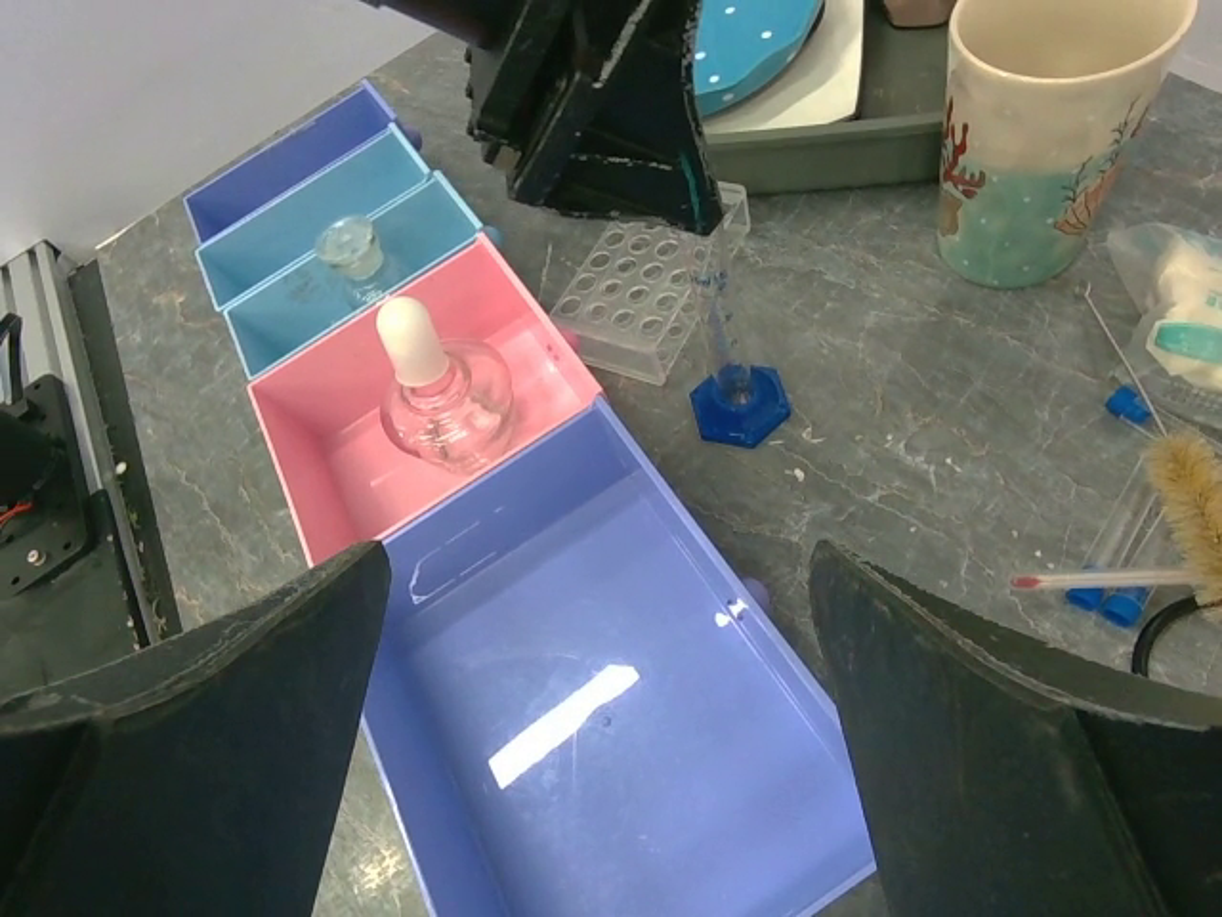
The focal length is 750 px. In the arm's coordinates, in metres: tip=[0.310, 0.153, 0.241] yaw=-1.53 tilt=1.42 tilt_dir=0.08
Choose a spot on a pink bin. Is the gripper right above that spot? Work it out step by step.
Pink bin: pixel (354, 488)
Spot straight below the gripper: (722, 760)
Error right in the image ≈ -0.216 m
Error up in the image ≈ 0.172 m
Image right, in the arm's axes = (cos(yaw), sin(yaw)) = (cos(-1.53), sin(-1.53)) = (0.041, -0.999)
Image up, in the arm's axes = (-sin(yaw), cos(yaw)) = (0.999, 0.041)
Move = error right · image right + error up · image up = -0.216 · (0.041, -0.999) + 0.172 · (0.999, 0.041) = (0.163, 0.223) m
Goal = tip + move = (0.310, 0.153) + (0.163, 0.223) = (0.473, 0.376) m
Distance to move = √(0.163² + 0.223²) = 0.276 m
Lined up (within 0.02 m)? 0.276 ≥ 0.02, so no
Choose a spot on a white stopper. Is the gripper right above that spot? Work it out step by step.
White stopper: pixel (405, 325)
Spot straight below the gripper: (722, 760)
Error right in the image ≈ -0.128 m
Error up in the image ≈ 0.190 m
Image right, in the arm's axes = (cos(yaw), sin(yaw)) = (cos(-1.53), sin(-1.53)) = (0.041, -0.999)
Image up, in the arm's axes = (-sin(yaw), cos(yaw)) = (0.999, 0.041)
Move = error right · image right + error up · image up = -0.128 · (0.041, -0.999) + 0.190 · (0.999, 0.041) = (0.185, 0.136) m
Goal = tip + move = (0.310, 0.153) + (0.185, 0.136) = (0.495, 0.289) m
Distance to move = √(0.185² + 0.136²) = 0.230 m
Lined up (within 0.02 m)? 0.230 ≥ 0.02, so no
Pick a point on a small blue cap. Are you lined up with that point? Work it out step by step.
Small blue cap: pixel (1127, 405)
Spot straight below the gripper: (722, 760)
Error right in the image ≈ 0.210 m
Error up in the image ≈ 0.149 m
Image right, in the arm's axes = (cos(yaw), sin(yaw)) = (cos(-1.53), sin(-1.53)) = (0.041, -0.999)
Image up, in the arm's axes = (-sin(yaw), cos(yaw)) = (0.999, 0.041)
Move = error right · image right + error up · image up = 0.210 · (0.041, -0.999) + 0.149 · (0.999, 0.041) = (0.157, -0.204) m
Goal = tip + move = (0.310, 0.153) + (0.157, -0.204) = (0.467, -0.051) m
Distance to move = √(0.157² + (-0.204)²) = 0.257 m
Lined up (within 0.02 m)? 0.257 ≥ 0.02, so no
